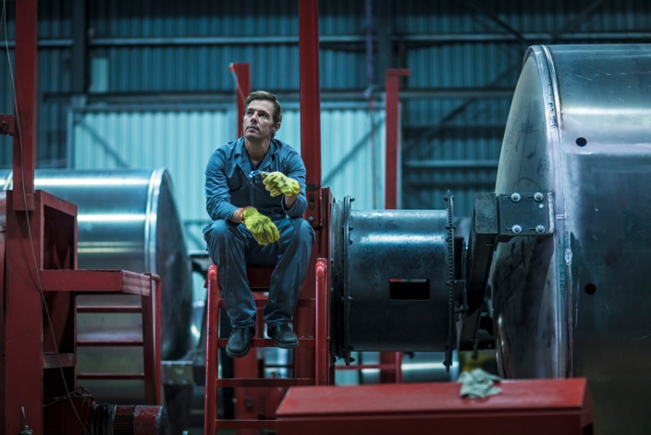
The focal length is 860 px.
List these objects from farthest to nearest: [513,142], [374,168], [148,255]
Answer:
1. [374,168]
2. [148,255]
3. [513,142]

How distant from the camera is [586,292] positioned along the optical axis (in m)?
4.62

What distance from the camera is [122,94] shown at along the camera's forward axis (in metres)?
15.8

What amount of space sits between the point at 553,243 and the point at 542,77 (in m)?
1.10

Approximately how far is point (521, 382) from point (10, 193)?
3.58 meters

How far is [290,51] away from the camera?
16250mm

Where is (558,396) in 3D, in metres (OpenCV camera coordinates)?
(0.84, 0.65, 3.12)

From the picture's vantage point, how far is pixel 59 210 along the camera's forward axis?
20.0 ft

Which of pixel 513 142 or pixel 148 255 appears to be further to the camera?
pixel 148 255

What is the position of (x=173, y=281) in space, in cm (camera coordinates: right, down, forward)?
(-155, 65, 877)

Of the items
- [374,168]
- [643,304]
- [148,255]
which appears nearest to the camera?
[643,304]

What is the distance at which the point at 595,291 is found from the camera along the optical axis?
461cm

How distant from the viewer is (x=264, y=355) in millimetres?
8719

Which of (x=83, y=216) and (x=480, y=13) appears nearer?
(x=83, y=216)

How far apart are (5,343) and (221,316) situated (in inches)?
121

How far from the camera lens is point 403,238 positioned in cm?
570

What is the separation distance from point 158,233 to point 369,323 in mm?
3279

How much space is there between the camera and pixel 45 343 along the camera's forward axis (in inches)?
239

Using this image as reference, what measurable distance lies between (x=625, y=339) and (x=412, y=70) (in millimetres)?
12453

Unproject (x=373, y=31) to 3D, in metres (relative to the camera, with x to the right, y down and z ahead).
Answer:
(0.90, -3.51, 16.31)

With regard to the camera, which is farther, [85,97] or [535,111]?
[85,97]

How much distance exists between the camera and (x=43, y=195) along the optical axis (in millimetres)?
5621

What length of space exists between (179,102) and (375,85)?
142 inches
